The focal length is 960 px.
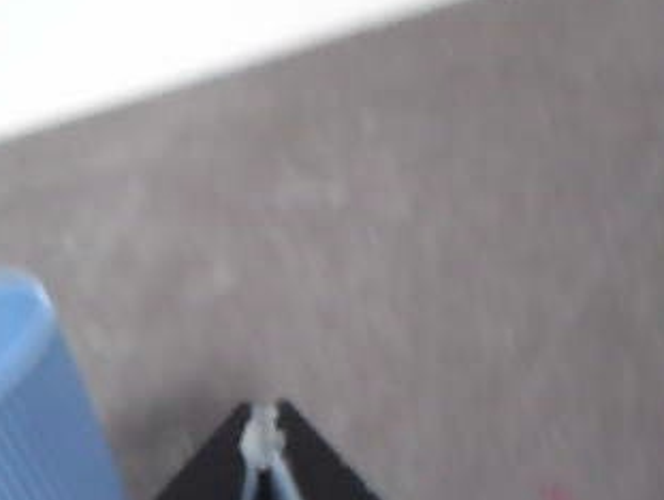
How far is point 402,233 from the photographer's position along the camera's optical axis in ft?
1.627

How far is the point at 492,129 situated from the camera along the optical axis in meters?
0.560

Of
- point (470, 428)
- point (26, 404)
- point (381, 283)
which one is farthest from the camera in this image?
point (381, 283)

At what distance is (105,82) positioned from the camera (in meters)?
0.807

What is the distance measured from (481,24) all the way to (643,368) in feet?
1.306

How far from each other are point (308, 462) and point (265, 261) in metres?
0.409

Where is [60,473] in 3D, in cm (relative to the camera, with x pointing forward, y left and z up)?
(31.5, 9.0, -7.4)

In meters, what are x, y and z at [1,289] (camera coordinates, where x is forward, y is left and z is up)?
(0.344, 0.121, -0.014)

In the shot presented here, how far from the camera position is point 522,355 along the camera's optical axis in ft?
1.277

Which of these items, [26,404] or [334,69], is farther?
[334,69]

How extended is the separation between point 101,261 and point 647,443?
0.355m

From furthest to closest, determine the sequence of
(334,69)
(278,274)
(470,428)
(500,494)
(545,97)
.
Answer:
(334,69)
(545,97)
(278,274)
(470,428)
(500,494)

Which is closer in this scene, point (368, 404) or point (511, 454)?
point (511, 454)

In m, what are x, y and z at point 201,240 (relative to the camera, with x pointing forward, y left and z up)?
(0.564, 0.077, 0.006)

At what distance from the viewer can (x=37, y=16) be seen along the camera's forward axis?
0.776m

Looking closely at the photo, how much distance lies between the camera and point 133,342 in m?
0.490

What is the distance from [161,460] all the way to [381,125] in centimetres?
28.9

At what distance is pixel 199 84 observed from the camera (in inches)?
31.48

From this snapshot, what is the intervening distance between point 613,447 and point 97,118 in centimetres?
59.3

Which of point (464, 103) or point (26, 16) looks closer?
point (464, 103)

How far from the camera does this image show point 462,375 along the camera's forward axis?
39.0 cm

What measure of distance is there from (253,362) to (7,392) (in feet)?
0.541

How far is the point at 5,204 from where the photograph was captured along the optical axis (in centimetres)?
71.4
